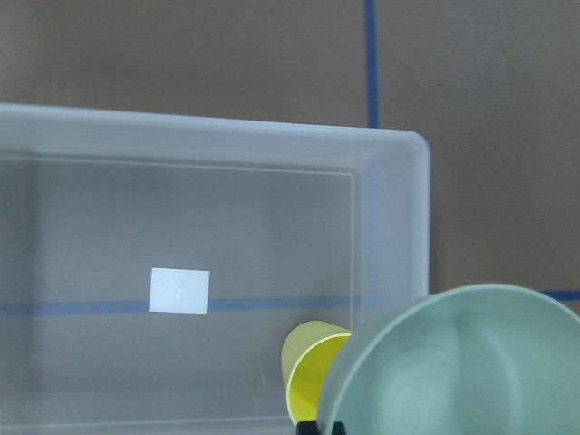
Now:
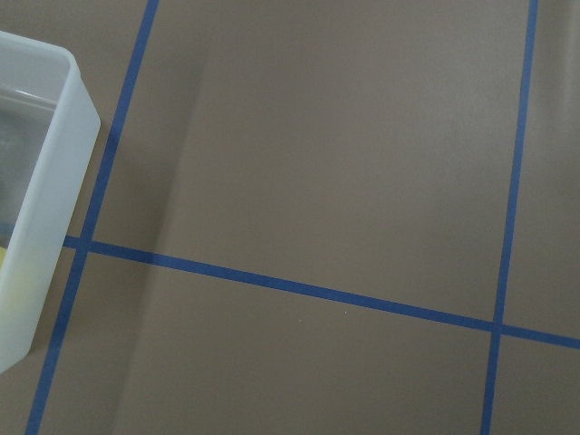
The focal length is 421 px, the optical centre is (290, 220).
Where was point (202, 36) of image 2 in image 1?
[435, 59]
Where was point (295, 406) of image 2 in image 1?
out of view
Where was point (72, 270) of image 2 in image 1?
hidden
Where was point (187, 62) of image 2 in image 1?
[427, 92]
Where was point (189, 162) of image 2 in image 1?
[452, 197]
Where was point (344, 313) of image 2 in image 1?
out of view
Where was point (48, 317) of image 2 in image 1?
hidden
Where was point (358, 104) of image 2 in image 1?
out of view
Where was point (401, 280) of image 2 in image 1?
out of view
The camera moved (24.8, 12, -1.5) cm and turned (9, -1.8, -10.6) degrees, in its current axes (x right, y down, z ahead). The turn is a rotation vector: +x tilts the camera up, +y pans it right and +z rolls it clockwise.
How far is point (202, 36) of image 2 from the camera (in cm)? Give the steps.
Same point in image 1: (435, 59)
Lens distortion: small
Corrected for the turn = (435, 59) rotated by (-9, 1.8, 10.6) degrees = (464, 158)
Parallax in x = 464 − 202 = 262 px
Pixels from centre = 464 − 290 = 174 px
Depth = (focal length × move right − pixels from centre × move ahead) / parallax = (421 × 24.8 − 174 × (-1.5)) / 262 = (10440.8 − (-261)) / 262 = 10701.8 / 262 = 40.8 cm
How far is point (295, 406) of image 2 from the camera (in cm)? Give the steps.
Same point in image 1: out of view, so can't triangulate
Depth by eye ≈ 37.7 cm
